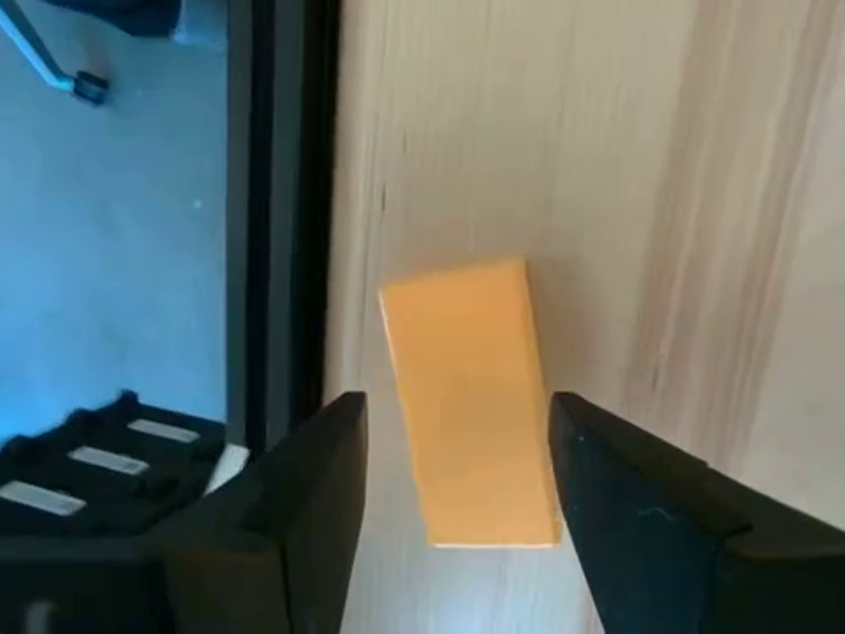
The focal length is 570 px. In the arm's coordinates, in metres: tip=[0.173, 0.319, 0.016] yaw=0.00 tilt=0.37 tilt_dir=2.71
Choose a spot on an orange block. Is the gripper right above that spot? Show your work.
Orange block: pixel (463, 404)
Spot straight below the gripper: (477, 398)
Error right in the image: about -0.003 m
Error up in the image: about -0.001 m
Image right, in the arm's axes = (cos(yaw), sin(yaw)) = (cos(0.00), sin(0.00)) = (1.000, 0.000)
Image up, in the arm's axes = (-sin(yaw), cos(yaw)) = (0.000, 1.000)
Move = error right * image right + error up * image up = -0.003 * (1.000, 0.000) + (-0.001) * (0.000, 1.000) = (-0.003, -0.001) m
Goal = tip + move = (0.173, 0.319) + (-0.003, -0.001) = (0.170, 0.318) m
Distance to move = sqrt((-0.003)^2 + (-0.001)^2) = 0.003 m
Lined up (within 0.02 m)? 0.003 < 0.02, so yes
